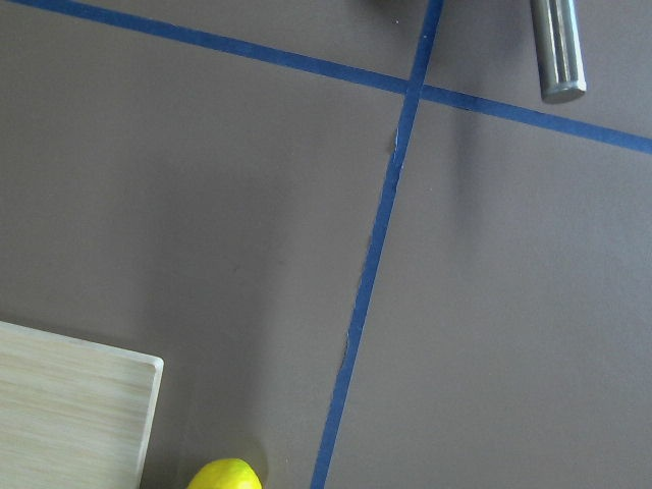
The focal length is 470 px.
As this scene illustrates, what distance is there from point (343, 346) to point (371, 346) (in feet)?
0.065

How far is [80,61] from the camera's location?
0.327 m

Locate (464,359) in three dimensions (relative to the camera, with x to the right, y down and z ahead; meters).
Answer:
(0.099, 0.084, 0.340)

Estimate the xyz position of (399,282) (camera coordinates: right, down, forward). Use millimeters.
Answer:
(52, 28, 336)

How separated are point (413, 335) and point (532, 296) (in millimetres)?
90

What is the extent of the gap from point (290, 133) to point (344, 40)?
0.244 feet

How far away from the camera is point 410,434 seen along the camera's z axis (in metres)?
0.343

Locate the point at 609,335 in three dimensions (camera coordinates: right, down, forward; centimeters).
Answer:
(20.4, 6.7, 34.0)

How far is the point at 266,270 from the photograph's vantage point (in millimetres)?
336

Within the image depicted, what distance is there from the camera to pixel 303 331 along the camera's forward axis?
1.109 feet

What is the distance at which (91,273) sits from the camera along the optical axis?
33.5 cm

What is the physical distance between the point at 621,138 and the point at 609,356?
15.6 cm

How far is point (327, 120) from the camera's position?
0.329 m

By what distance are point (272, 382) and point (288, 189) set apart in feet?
0.456

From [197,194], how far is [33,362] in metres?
0.164

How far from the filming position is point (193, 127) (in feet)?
1.081

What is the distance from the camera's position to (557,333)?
13.36 inches

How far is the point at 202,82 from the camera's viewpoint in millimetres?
328
